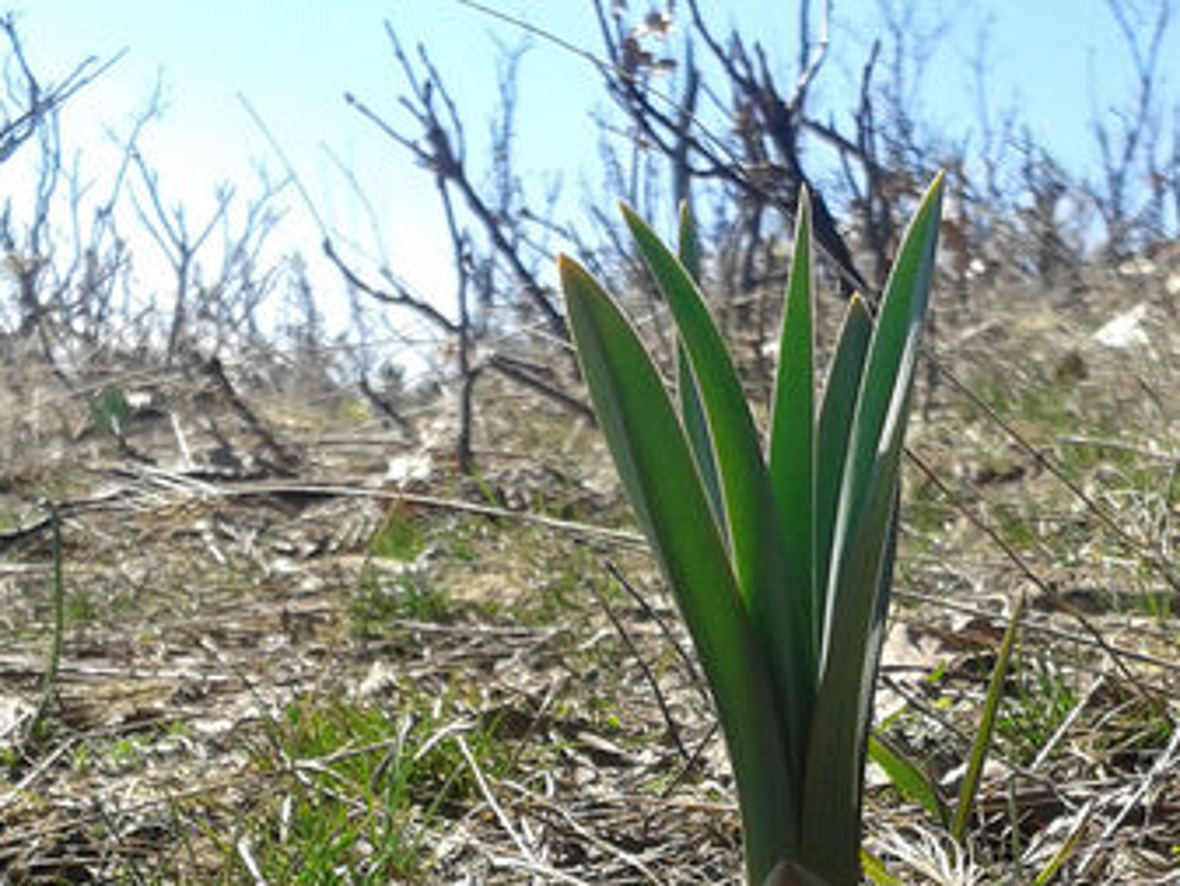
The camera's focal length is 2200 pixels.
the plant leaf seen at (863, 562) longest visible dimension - 133 mm
